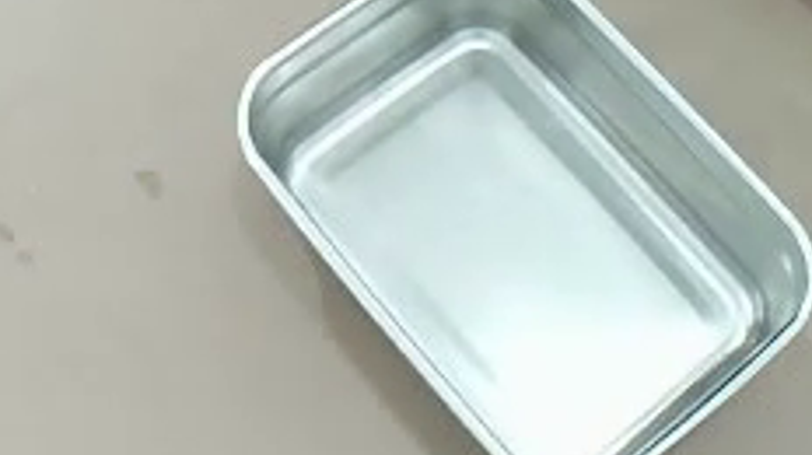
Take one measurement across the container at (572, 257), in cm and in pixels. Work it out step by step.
Physical size ≈ 18.9 cm
Edges: (350, 2), (707, 411)
Size in pixels = √((707 - 350)² + (411 - 2)²) = 543 px
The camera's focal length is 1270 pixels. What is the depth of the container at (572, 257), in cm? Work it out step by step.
Depth = focal length × physical size / size in pixels = 1270 × 18.9 / 543 = 44.2 cm
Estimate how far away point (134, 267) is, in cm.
44.9
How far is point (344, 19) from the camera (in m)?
0.433
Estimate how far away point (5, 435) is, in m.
0.422
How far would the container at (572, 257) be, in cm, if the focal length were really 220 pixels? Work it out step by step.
Depth = focal length × physical size / size in pixels = 220 × 18.9 / 543 = 7.7 cm
